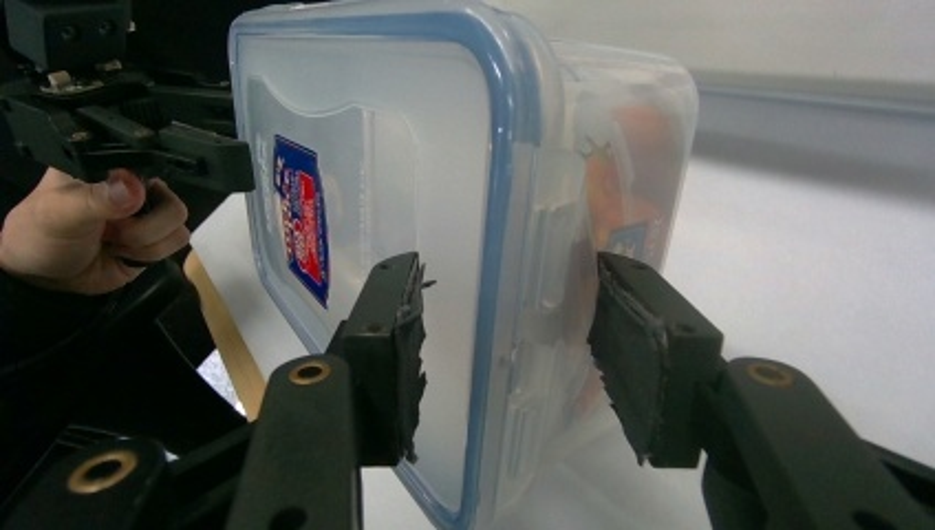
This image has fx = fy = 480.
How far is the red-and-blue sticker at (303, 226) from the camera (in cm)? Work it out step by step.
Real size: about 7.0 cm
Endpoints: (291, 142), (314, 298)
Size in pixels = sqrt((314 - 291)^2 + (298 - 142)^2) = 158 px
Depth = focal length * real size / size in pixels = 480 * 7.0 / 158 = 21.3 cm
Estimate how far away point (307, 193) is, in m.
0.200
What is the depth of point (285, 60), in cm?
18.8
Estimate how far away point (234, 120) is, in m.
0.259
